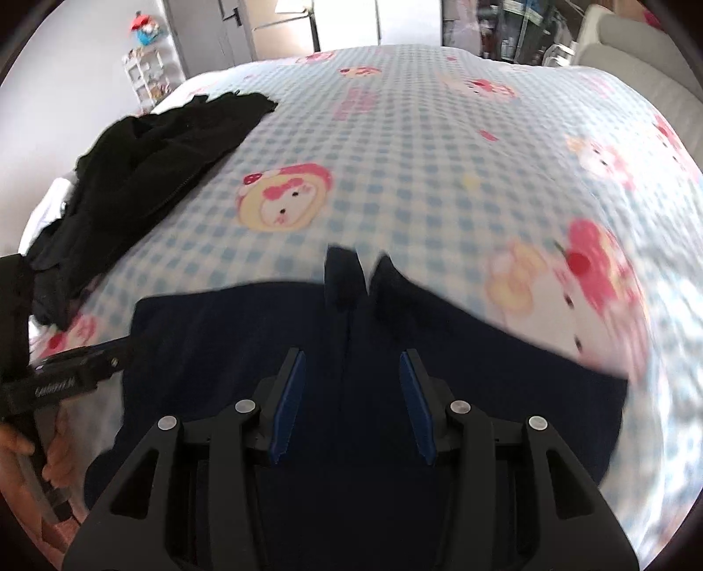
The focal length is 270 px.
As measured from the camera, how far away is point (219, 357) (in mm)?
160

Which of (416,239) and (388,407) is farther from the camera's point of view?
(416,239)

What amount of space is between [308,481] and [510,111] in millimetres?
625

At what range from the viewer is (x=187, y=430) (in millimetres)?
65

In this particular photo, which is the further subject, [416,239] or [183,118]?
[183,118]

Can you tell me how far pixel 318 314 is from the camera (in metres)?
0.175

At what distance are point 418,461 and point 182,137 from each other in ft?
1.593

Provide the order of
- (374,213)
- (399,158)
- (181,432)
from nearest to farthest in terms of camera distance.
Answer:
(181,432) < (374,213) < (399,158)

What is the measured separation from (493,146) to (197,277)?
39.0 centimetres

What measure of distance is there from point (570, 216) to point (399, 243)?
206 mm

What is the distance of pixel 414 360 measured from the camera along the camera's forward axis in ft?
0.331

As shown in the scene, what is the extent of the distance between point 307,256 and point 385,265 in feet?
0.214

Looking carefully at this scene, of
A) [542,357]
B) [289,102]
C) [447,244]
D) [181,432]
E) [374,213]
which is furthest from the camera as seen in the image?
[289,102]

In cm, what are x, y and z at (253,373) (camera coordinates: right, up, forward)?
(-6.0, -5.4, 15.3)

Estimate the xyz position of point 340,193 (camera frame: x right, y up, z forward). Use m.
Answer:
(-0.009, 0.093, 0.260)

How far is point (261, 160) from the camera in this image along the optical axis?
32.7 cm

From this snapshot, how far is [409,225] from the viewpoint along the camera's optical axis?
0.742 feet

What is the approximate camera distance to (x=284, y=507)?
0.354 feet

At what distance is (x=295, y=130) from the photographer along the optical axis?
0.372 meters

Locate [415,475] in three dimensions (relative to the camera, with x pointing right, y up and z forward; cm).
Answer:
(3.5, -10.0, 11.4)

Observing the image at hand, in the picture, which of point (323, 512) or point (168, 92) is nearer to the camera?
point (323, 512)

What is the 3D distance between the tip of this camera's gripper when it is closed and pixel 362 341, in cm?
2.7

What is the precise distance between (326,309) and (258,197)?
17.1cm

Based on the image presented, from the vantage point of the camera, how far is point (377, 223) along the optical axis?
231mm

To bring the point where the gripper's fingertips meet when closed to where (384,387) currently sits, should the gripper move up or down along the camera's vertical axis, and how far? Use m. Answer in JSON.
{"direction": "down", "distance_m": 0.020}

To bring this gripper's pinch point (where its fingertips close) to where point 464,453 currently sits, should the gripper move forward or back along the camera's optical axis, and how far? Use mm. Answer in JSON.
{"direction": "back", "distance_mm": 74}

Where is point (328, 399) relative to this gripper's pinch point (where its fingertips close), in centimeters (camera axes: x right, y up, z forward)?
(-1.3, -2.7, 1.2)
